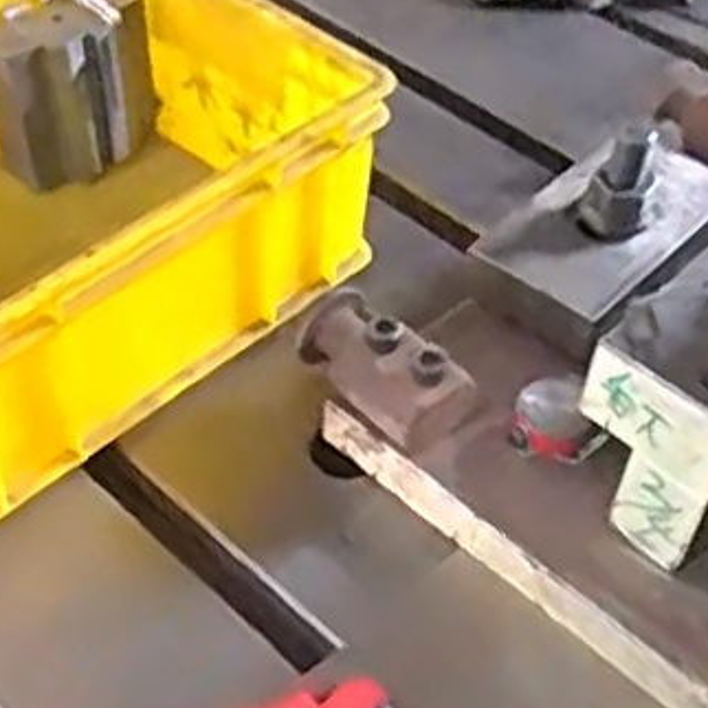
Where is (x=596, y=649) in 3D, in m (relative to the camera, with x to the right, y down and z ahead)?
(0.117, 0.143, 0.592)

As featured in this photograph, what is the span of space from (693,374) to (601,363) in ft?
0.137

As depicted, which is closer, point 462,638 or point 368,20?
point 462,638

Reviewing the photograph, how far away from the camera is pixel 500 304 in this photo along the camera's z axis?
71.6 cm

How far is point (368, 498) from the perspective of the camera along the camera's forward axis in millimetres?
657

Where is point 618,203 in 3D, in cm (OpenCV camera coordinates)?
(14.6, -8.2, 70.8)

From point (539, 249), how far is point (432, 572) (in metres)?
0.200

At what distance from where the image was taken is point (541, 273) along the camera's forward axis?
71.2cm

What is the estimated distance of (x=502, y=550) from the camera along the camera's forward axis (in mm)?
612

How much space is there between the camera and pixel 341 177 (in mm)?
746

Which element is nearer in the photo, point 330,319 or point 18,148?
point 330,319

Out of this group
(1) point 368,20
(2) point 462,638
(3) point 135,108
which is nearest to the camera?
(2) point 462,638

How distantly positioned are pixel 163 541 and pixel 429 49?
56.9 cm

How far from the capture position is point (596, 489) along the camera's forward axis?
0.625 m

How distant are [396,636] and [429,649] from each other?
18 mm

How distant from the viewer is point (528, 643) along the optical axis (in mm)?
603

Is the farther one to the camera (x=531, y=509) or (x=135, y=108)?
(x=135, y=108)

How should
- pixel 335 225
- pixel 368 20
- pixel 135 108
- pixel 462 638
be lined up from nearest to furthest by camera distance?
pixel 462 638 < pixel 335 225 < pixel 135 108 < pixel 368 20

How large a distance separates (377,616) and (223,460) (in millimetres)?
122

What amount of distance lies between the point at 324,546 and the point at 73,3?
41.3 cm

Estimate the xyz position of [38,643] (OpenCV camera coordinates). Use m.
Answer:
(-0.163, 0.149, 0.615)

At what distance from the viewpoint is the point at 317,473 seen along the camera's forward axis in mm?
663

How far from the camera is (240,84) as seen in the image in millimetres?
806
